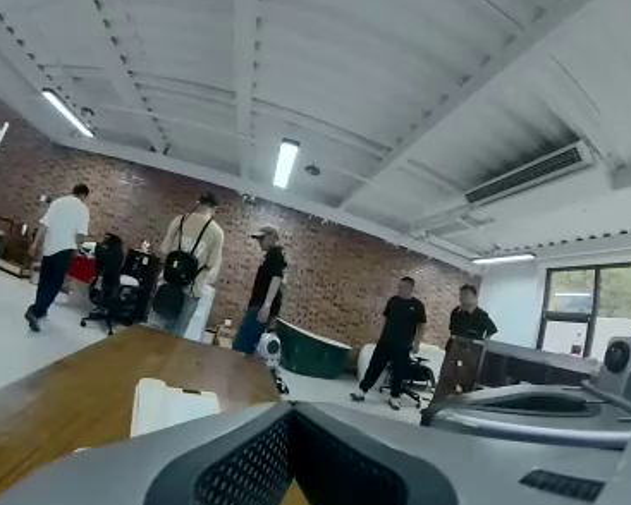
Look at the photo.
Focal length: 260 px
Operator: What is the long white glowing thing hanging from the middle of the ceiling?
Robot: A ceiling light
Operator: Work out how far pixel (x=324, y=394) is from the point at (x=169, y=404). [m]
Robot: 2.7
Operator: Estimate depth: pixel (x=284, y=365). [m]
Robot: 3.2
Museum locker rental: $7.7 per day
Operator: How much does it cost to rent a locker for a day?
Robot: Renting a locker costs $7.7 per day.
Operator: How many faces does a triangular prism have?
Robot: A triangular prism has five faces.
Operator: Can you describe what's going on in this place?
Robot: Several people are standing or walking around a large room with a brick wall and a white ceiling with beams. There is a wooden tabletop in the foreground, along with office chairs and a green tub further back. Part of a grey machine or gripper fills the bottom of the view.
